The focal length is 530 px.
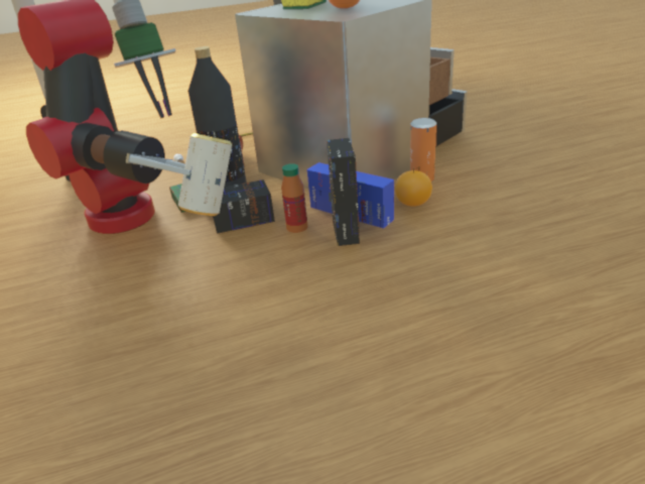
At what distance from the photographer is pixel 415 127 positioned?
1089mm

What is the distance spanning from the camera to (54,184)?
1313 mm

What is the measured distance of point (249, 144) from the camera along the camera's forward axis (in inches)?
56.90

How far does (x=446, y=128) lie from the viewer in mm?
1319

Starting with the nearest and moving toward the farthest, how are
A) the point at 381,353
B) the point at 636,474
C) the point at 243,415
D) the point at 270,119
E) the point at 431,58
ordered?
the point at 636,474 → the point at 243,415 → the point at 381,353 → the point at 270,119 → the point at 431,58

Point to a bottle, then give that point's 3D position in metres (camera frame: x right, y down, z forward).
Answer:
(216, 111), at (-0.215, -0.263, 1.065)

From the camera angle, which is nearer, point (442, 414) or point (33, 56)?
point (442, 414)

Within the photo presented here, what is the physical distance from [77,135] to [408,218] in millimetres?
619

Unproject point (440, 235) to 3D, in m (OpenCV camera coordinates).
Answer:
(0.217, -0.012, 0.966)

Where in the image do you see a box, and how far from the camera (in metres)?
(344, 191), 0.905 metres

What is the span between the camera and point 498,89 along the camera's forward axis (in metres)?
1.706

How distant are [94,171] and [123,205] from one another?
9.3cm

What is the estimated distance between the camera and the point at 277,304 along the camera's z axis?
829 mm

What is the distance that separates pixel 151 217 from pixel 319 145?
38.3cm

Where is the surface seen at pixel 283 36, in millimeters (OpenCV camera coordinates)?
(-76, -399, 1028)

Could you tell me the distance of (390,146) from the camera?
1.133 m

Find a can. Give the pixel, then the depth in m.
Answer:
[205,174], 0.825 m

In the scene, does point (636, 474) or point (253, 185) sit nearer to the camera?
point (636, 474)

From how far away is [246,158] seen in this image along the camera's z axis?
1359mm

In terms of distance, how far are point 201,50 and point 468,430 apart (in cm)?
83.1
